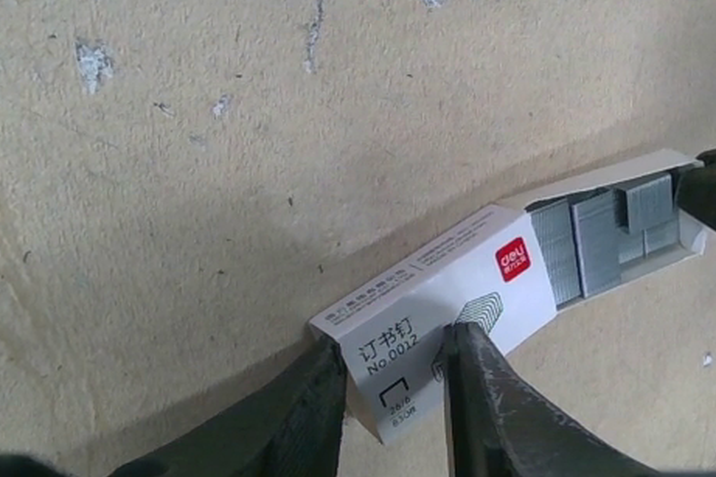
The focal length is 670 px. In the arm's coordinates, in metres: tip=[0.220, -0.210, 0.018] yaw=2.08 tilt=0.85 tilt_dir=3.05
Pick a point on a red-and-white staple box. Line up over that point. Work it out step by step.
Red-and-white staple box: pixel (457, 305)
Where the gripper would land: (405, 338)
Error right in the picture ≈ 0.010 m
Error up in the picture ≈ 0.007 m
Picture right, in the arm's axes = (cos(yaw), sin(yaw)) = (cos(2.08), sin(2.08)) = (-0.487, 0.873)
Picture up, in the arm's axes = (-sin(yaw), cos(yaw)) = (-0.873, -0.487)
Move = error right · picture right + error up · picture up = 0.010 · (-0.487, 0.873) + 0.007 · (-0.873, -0.487) = (-0.011, 0.005) m
Target = tip + move = (0.220, -0.210) + (-0.011, 0.005) = (0.209, -0.205) m
Distance to move = √((-0.011)² + 0.005²) = 0.012 m
Already lined up (within 0.02 m)? 0.012 < 0.02, so yes
